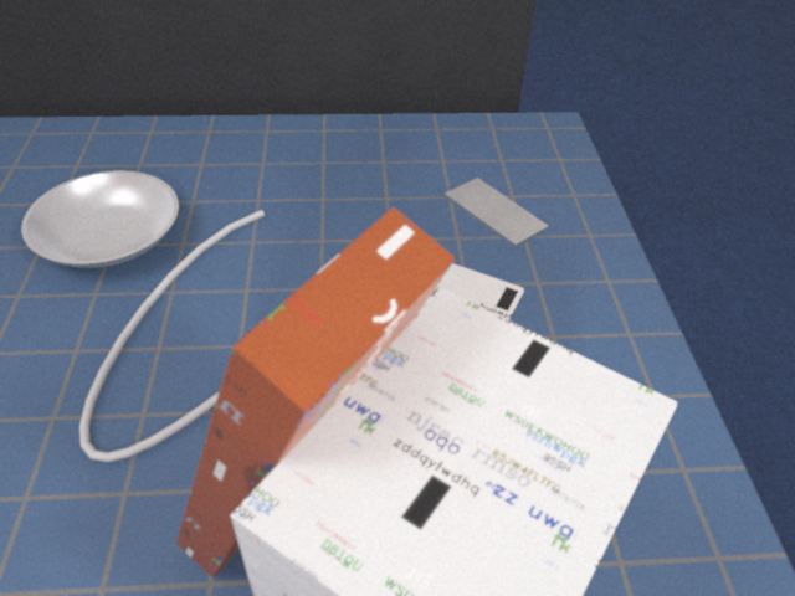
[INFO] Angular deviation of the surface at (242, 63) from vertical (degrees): 0 deg
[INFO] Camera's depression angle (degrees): 45 deg
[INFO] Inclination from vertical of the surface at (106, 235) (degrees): 90 deg
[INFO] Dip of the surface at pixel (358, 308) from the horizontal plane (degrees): 21 deg
